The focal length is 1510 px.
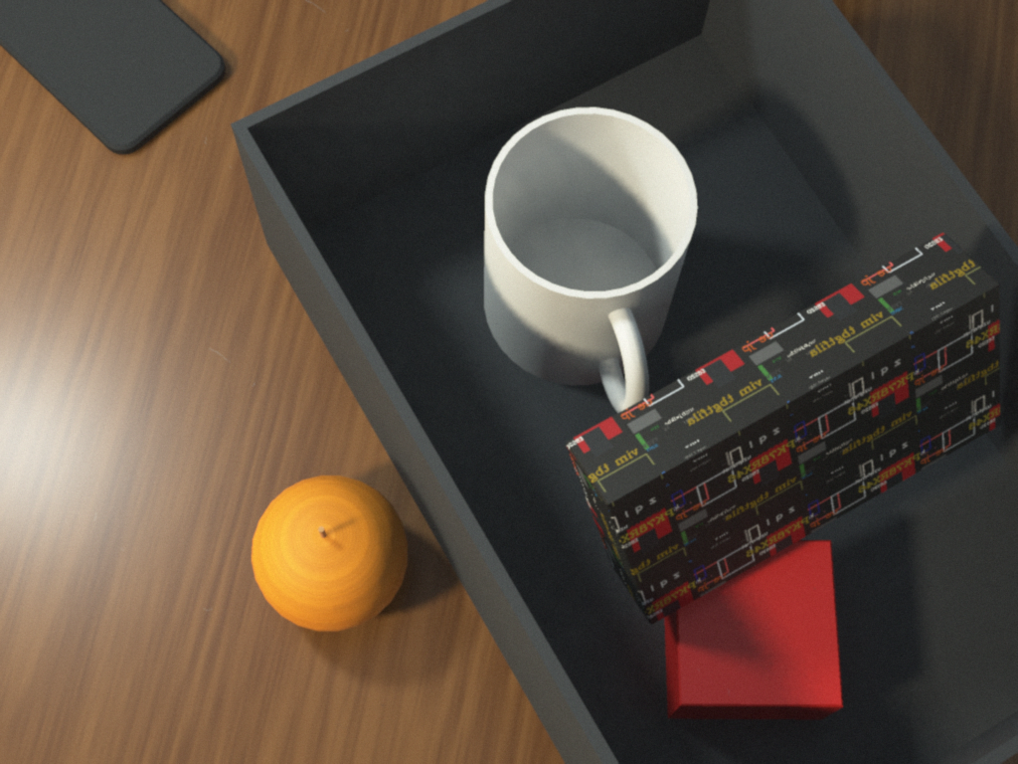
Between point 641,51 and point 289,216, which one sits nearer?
point 289,216

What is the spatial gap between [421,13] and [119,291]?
218mm

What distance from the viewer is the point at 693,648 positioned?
0.646 metres

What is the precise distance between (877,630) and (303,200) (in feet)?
1.104

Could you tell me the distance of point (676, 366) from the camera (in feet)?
2.415

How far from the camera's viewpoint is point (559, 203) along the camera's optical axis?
0.740 m

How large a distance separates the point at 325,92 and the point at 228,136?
14.1 centimetres

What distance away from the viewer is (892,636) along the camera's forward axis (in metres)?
0.693

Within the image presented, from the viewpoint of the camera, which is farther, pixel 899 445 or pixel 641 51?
pixel 641 51

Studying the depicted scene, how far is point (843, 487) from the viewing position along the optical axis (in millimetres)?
635

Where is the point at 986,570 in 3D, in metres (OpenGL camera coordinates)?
(0.223, -0.088, -0.705)

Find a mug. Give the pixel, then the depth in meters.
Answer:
(586, 235), 0.755 meters

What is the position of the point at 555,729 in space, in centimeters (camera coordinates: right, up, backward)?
(2.0, -14.8, -64.4)

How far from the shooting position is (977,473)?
0.721 meters

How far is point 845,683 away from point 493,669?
16.0 centimetres

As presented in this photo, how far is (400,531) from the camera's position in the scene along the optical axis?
66.3cm

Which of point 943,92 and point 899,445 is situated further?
point 943,92

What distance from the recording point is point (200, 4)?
2.638 feet
